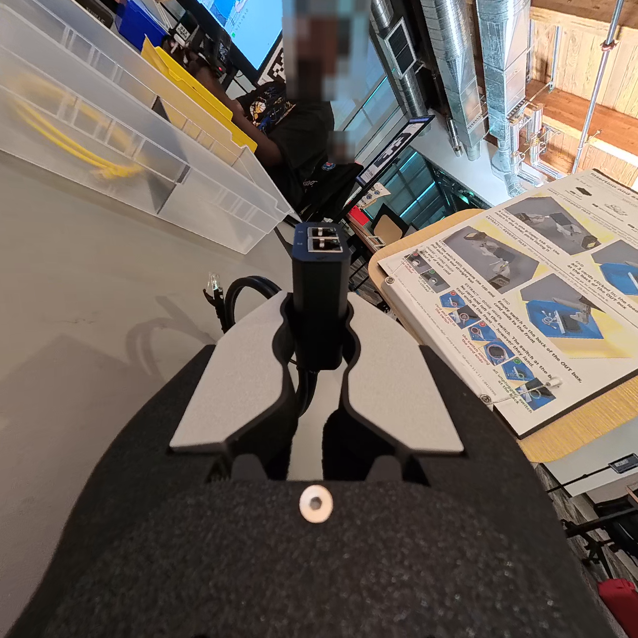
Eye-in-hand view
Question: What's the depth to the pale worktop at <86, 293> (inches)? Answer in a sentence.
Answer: The distance from the camera to the pale worktop at <86, 293> is 7.6in.

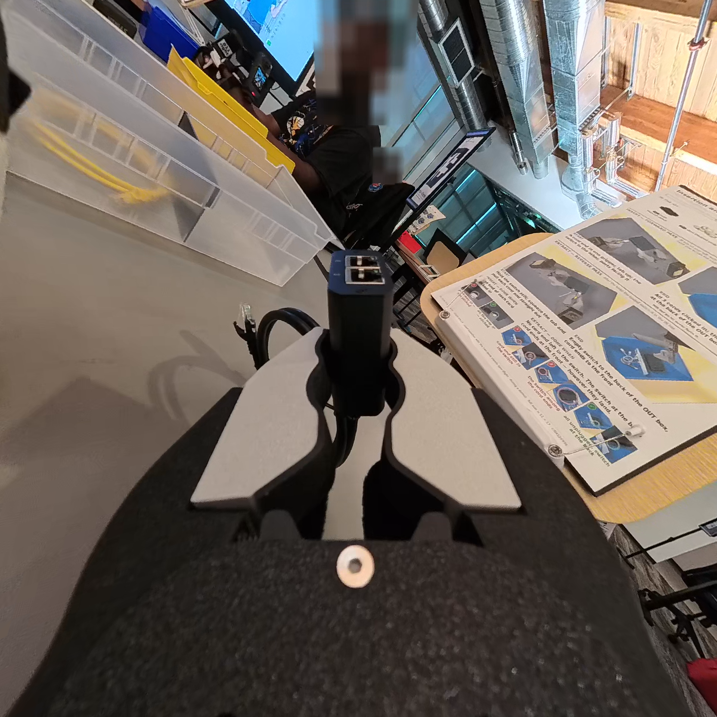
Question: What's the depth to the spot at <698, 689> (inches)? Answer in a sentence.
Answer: The distance from the camera to the spot at <698, 689> is 97.6in.

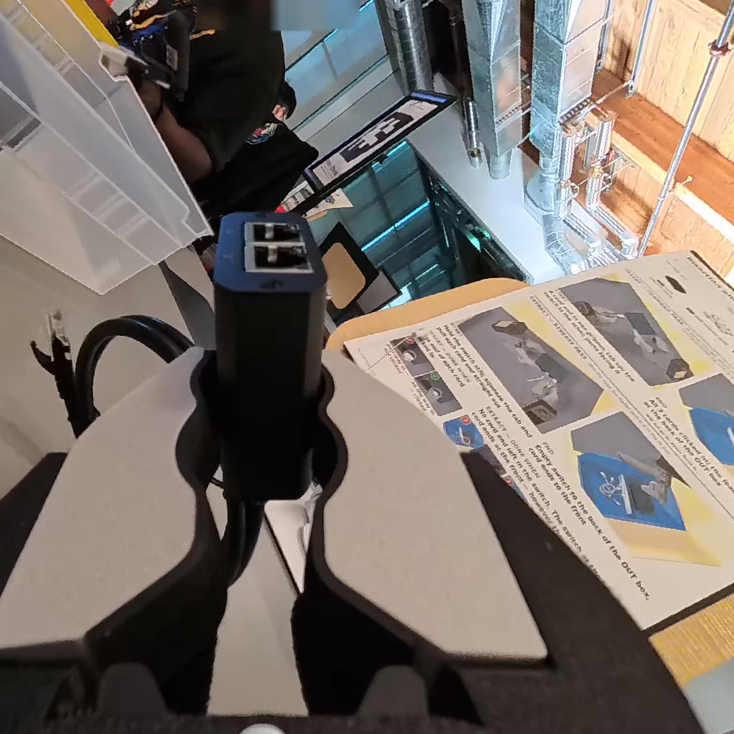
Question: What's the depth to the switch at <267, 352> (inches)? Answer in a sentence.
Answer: The distance from the camera to the switch at <267, 352> is 3.8in.

